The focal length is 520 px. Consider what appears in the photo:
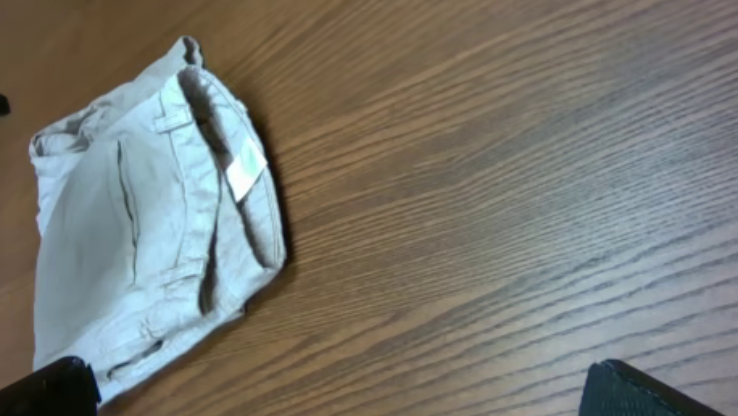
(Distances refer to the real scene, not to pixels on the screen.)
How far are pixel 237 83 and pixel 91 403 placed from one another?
0.437 metres

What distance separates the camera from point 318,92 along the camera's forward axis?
17.19 inches

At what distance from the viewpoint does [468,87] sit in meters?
0.365

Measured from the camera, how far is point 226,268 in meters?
0.424

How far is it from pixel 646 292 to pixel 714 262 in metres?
0.035

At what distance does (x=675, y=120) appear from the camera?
0.295 meters

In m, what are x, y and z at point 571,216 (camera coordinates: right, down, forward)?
(0.118, 0.005, 0.312)

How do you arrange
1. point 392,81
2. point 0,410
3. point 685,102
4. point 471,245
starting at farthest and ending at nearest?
point 392,81 → point 471,245 → point 685,102 → point 0,410

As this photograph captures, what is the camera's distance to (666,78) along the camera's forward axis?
0.990 feet

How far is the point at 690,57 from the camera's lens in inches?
11.73

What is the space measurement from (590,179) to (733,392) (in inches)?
4.90

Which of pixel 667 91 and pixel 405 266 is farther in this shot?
pixel 405 266

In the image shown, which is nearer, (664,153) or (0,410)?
(0,410)

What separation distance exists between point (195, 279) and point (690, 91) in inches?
14.74

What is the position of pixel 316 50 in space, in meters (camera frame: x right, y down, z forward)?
(-0.046, -0.136, 0.448)

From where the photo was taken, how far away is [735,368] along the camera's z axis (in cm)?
25.9

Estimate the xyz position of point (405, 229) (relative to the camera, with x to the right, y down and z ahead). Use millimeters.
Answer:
(25, 15, 367)

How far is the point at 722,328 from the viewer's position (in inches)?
10.41

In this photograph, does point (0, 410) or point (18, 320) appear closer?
point (0, 410)

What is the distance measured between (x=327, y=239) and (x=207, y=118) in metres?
0.176

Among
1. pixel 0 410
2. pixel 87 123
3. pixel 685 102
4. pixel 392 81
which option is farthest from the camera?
pixel 87 123

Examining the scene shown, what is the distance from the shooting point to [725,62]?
0.288 metres

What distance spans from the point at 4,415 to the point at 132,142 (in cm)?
48.9
